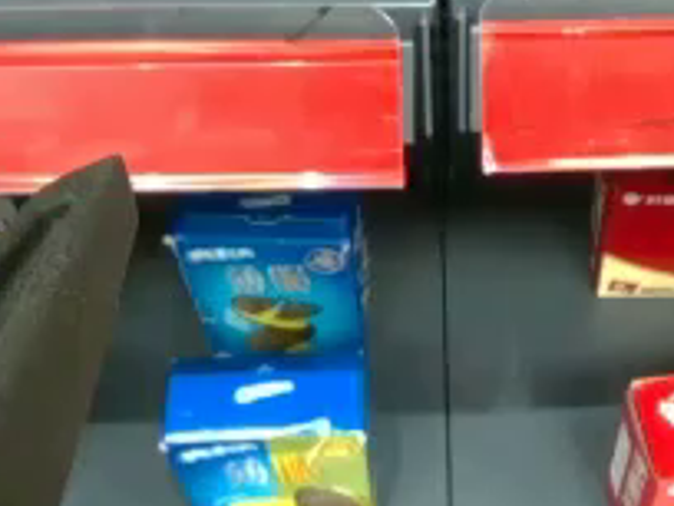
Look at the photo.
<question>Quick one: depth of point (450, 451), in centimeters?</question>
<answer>~61.3 cm</answer>
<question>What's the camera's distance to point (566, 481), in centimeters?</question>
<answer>~59.3 cm</answer>
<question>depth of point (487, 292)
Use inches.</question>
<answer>~26.2 in</answer>
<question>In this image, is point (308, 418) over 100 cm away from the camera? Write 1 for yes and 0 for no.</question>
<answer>0</answer>
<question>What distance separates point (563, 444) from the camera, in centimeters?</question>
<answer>~60.6 cm</answer>
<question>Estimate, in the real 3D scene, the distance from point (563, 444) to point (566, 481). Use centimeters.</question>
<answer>~2.2 cm</answer>
